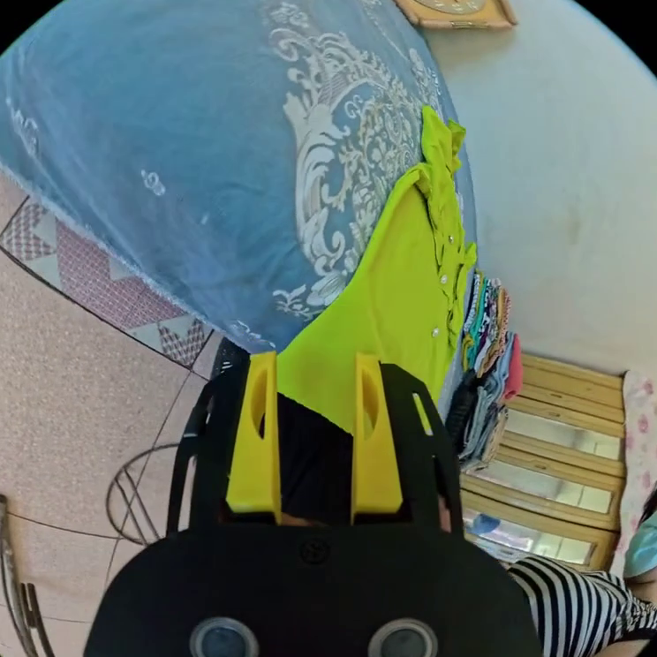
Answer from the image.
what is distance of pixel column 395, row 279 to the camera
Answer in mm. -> I'd estimate 306 mm.
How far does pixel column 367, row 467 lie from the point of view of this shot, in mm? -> Roughly 66 mm.
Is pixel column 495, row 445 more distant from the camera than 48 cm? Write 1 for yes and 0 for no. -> 1
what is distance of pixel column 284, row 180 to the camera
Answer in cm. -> I'd estimate 15.2 cm.
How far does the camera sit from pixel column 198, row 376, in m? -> 0.640 m from the camera.
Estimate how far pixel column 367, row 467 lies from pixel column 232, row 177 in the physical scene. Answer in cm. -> 16.5 cm or so.
